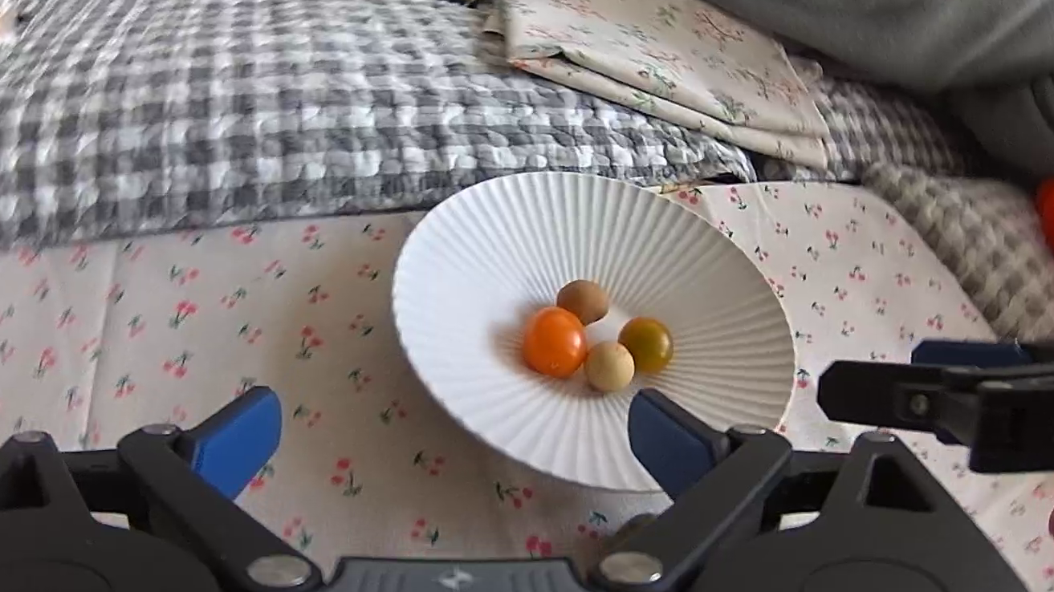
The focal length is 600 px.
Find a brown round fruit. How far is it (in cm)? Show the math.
Location: (583, 301)
Edges: (565, 285), (605, 315)
Apparent size = √((605 - 565)² + (315 - 285)²) = 50 px
Real size ≈ 2.7 cm
Depth = focal length · real size / apparent size = 600 · 2.7 / 50 = 32.4 cm
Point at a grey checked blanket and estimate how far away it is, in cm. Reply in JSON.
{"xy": [221, 93], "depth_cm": 37.4}
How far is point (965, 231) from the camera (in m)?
0.376
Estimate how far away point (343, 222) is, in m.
0.373
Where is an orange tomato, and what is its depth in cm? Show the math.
Location: (554, 341)
Edges: (523, 328), (586, 357)
Apparent size = √((586 - 523)² + (357 - 328)²) = 69 px
Real size ≈ 3.5 cm
Depth = focal length · real size / apparent size = 600 · 3.5 / 69 = 30.4 cm
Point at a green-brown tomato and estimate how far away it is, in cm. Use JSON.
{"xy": [647, 345], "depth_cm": 29.7}
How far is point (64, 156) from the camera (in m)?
0.330
